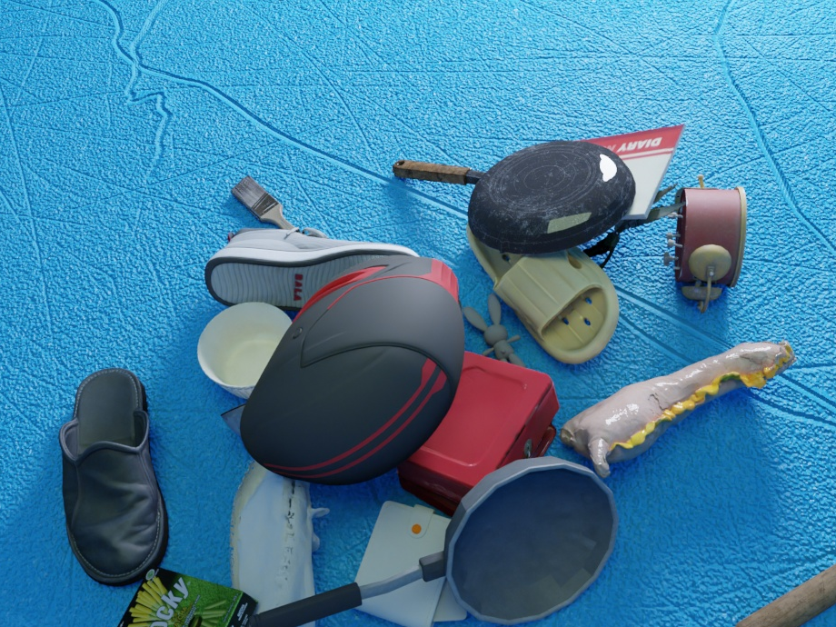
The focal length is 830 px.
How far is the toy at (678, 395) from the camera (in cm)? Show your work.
Edges: (587, 457), (786, 342)
Real size across the view ≈ 23.9 cm
Size in the image = √((786 - 587)² + (457 - 342)²) = 230 px
Depth = focal length × real size / size in the image = 830 × 23.9 / 230 = 86.2 cm
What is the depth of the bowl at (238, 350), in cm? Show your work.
Edges: (265, 302), (217, 384)
Real size across the view ≈ 11.2 cm
Size in the image = √((265 - 217)² + (384 - 302)²) = 95 px
Depth = focal length × real size / size in the image = 830 × 11.2 / 95 = 97.9 cm
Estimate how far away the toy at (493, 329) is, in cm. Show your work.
Edges: (489, 294), (524, 366)
Real size across the view ≈ 9.5 cm
Size in the image = √((524 - 489)² + (366 - 294)²) = 80 px
Depth = focal length × real size / size in the image = 830 × 9.5 / 80 = 98.6 cm
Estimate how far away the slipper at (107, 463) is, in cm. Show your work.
Edges: (91, 373), (128, 584)
Real size across the view ≈ 23.5 cm
Size in the image = √((128 - 91)² + (584 - 373)²) = 214 px
Depth = focal length × real size / size in the image = 830 × 23.5 / 214 = 91.1 cm
